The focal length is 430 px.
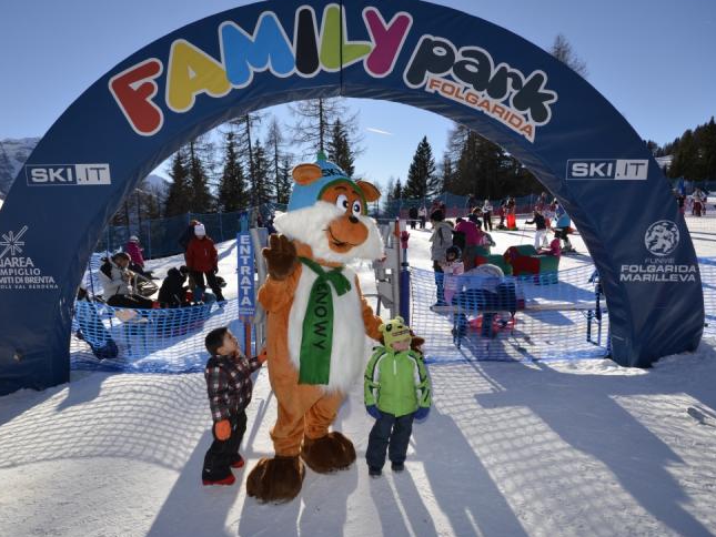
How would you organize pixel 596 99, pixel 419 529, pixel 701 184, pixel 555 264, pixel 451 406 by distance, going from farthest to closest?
pixel 701 184, pixel 555 264, pixel 596 99, pixel 451 406, pixel 419 529

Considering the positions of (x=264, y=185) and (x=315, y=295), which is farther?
(x=264, y=185)

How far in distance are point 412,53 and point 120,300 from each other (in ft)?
18.3

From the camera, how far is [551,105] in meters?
4.91

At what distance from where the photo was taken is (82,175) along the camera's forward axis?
14.3 ft

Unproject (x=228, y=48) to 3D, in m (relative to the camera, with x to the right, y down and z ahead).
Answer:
(-1.35, -2.28, 4.43)

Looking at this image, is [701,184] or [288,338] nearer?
[288,338]

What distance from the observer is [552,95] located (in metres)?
4.89

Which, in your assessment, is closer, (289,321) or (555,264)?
(289,321)

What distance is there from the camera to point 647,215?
5.06 metres

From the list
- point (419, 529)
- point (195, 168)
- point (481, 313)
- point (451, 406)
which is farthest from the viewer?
point (195, 168)

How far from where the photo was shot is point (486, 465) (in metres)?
3.25

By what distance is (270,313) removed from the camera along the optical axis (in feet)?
9.73

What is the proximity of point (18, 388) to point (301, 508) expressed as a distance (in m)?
3.70

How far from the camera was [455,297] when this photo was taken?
6595 millimetres

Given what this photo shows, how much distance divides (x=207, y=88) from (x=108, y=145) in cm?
120

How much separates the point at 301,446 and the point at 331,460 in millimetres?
256

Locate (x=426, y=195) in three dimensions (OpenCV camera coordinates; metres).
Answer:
(7.11, -7.60, 46.04)

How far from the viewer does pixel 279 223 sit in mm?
2979

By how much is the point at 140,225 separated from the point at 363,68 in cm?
1799

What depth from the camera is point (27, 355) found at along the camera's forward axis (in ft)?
14.3

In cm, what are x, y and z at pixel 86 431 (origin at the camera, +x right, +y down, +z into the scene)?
(-241, 144, 364)

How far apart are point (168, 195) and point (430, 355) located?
33394 mm
